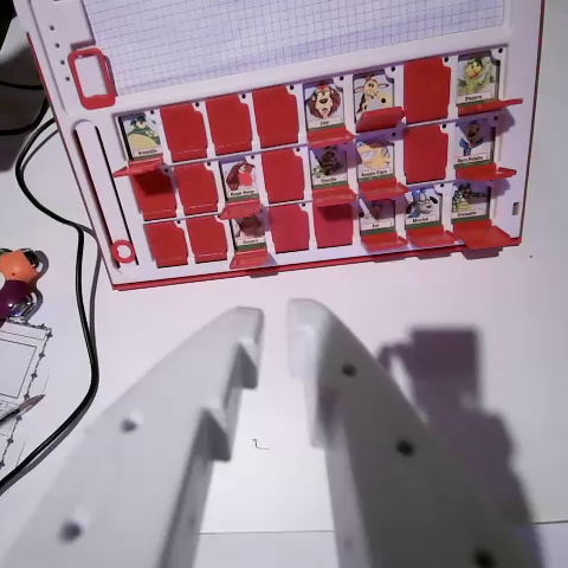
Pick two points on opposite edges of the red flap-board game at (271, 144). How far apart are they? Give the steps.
Actual size ≈ 30.6 cm
Opposite edges: (66, 144), (529, 144)
Apparent size = 529 - 66 = 463 px
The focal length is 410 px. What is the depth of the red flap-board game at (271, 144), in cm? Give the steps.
Depth = focal length * actual size / apparent size = 410 * 30.6 / 463 = 27.1 cm
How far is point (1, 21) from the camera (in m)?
0.478
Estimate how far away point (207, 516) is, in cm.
27.2
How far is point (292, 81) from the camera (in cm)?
26.0
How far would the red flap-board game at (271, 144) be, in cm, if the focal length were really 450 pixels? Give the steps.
Depth = focal length * actual size / apparent size = 450 * 30.6 / 463 = 29.7 cm
